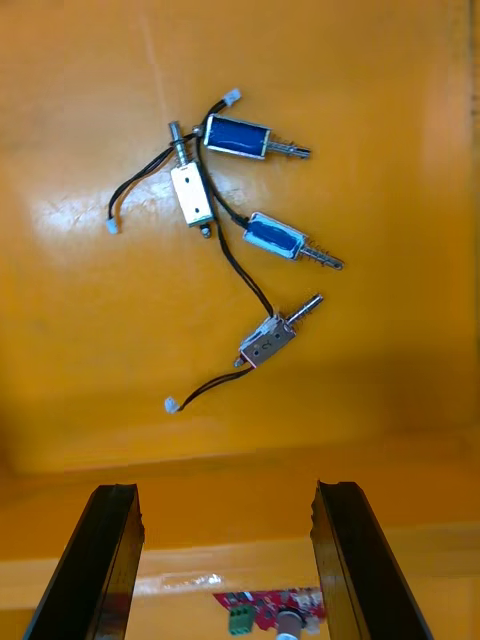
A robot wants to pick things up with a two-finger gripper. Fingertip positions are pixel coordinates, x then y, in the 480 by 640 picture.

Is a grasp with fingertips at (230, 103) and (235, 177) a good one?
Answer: Yes

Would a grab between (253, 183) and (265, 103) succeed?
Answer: Yes

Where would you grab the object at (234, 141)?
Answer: [[250, 182], [265, 105]]

